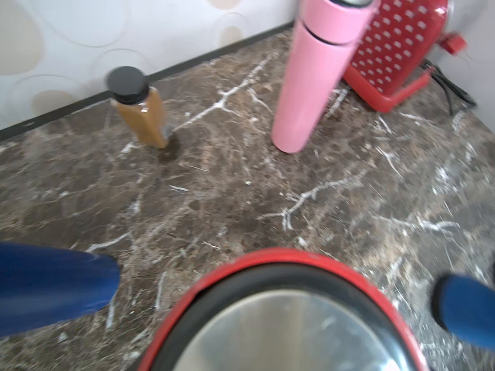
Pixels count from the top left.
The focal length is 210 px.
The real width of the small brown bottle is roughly 5.2 cm.
